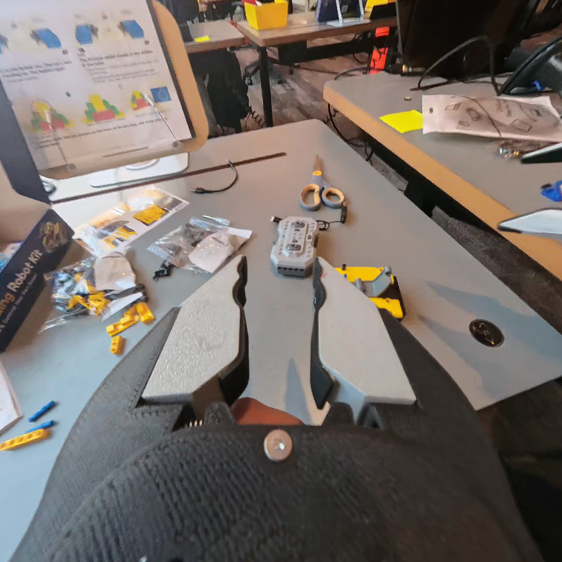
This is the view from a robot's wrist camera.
Prompt: How far off is the spot at (222,444) from whoever took this picture? Use a full sentence.
Response: Seen from the camera, the spot at (222,444) lies at a depth of 0.050 m.

Prompt: Depth comparison between the spot at (332,322) and the spot at (485,294): which is farther? Use a full sentence.
Response: Given the spot at (332,322) and the spot at (485,294), the farther one from the lens is the spot at (485,294).

Prompt: does the camera sit more than 0.14 m from the spot at (68,276)
Yes or no?
Response: Yes

Prompt: Can you tell how far the spot at (379,219) is from the camera? Use a full sentence.
Response: From the viewpoint of this photo, the spot at (379,219) is 0.413 m away.

